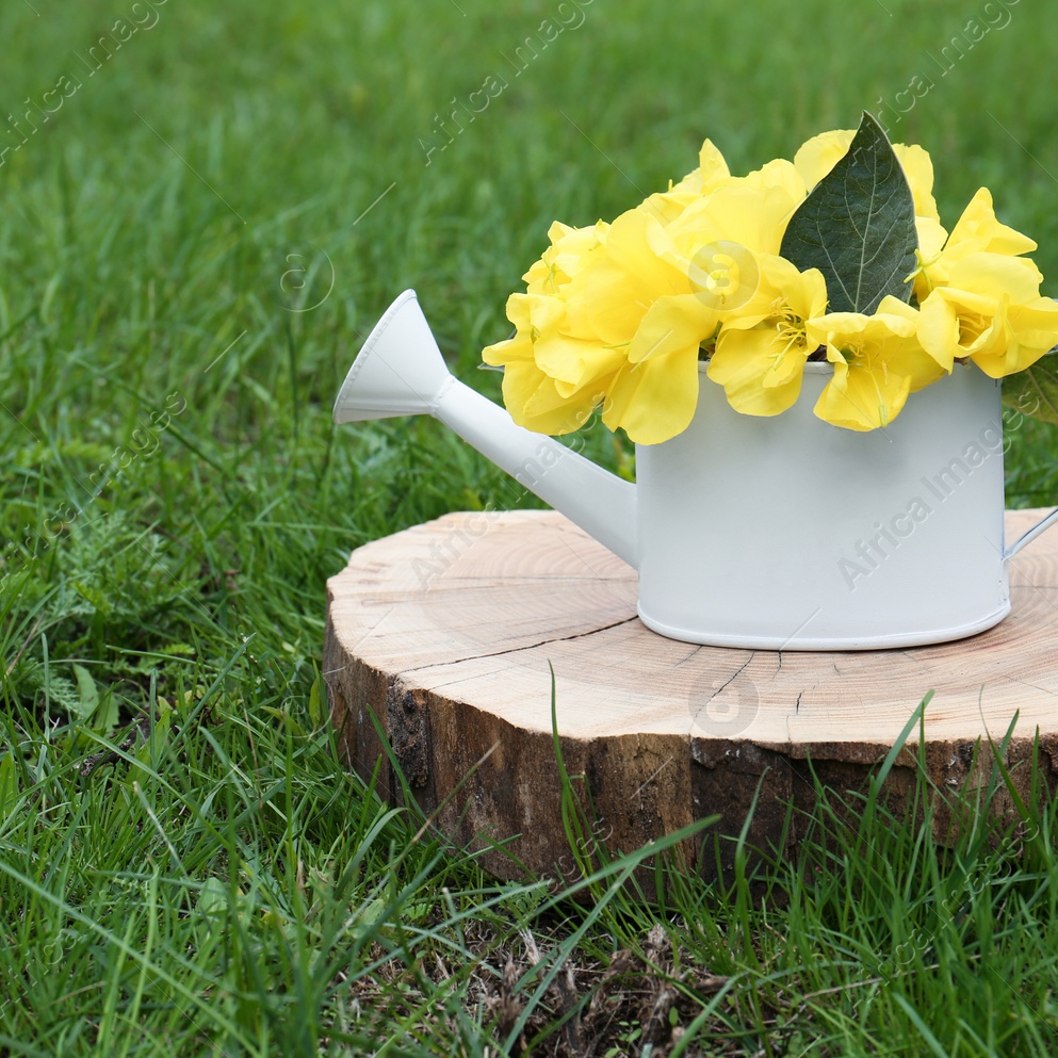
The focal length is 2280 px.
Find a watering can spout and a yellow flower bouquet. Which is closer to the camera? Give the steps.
Watering can spout: at (482, 426), depth ≈ 81.7 cm
Yellow flower bouquet: at (784, 298), depth ≈ 73.9 cm
Compare the depths: 73.9 < 81.7
Closer to the camera: yellow flower bouquet
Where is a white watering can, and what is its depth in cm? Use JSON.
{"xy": [764, 503], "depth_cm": 76.3}
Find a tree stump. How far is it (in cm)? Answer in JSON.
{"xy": [795, 722], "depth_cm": 73.2}
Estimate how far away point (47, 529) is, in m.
1.025
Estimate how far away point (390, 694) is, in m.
0.780
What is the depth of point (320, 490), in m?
1.066
